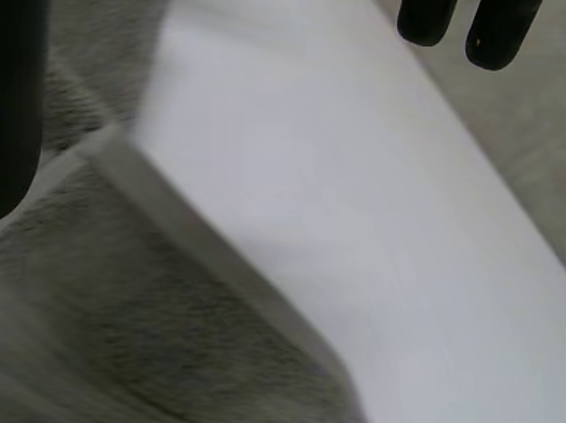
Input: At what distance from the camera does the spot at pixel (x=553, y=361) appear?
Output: 0.504 metres.
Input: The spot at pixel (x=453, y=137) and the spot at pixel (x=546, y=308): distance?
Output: 0.222 metres.
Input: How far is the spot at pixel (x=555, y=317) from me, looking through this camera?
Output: 0.552 metres.
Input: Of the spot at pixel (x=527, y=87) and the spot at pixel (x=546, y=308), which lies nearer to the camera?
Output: The spot at pixel (x=546, y=308).
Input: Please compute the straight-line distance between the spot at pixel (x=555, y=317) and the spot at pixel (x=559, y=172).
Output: 0.173 metres.
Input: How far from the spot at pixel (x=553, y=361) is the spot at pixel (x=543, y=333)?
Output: 0.026 metres.
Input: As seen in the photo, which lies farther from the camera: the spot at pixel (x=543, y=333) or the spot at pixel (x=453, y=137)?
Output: The spot at pixel (x=453, y=137).
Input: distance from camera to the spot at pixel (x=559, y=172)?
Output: 0.636 metres.
